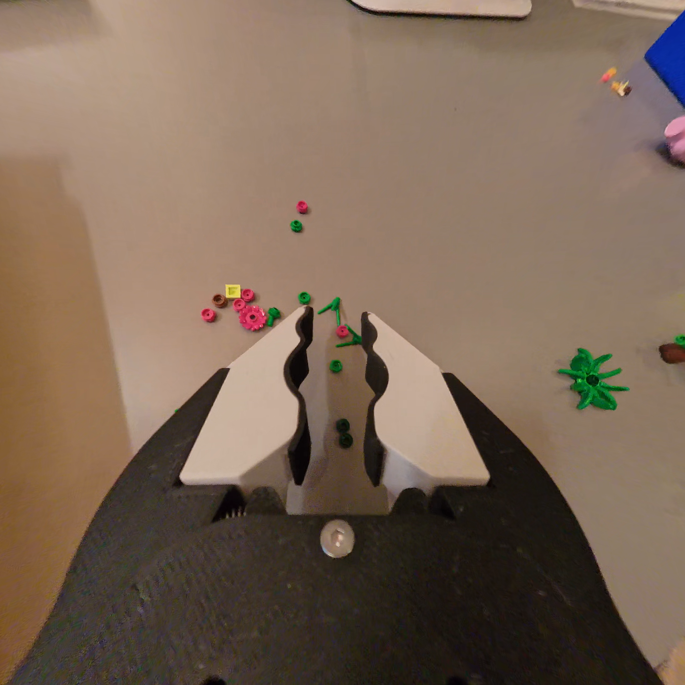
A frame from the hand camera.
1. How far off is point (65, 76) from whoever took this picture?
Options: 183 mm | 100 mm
183 mm
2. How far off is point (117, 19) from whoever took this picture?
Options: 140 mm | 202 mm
202 mm
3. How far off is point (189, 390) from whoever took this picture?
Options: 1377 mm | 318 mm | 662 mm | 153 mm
153 mm
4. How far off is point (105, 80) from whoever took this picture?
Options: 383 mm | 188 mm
188 mm
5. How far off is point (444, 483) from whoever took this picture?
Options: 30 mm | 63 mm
63 mm
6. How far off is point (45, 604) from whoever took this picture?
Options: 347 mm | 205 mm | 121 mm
121 mm
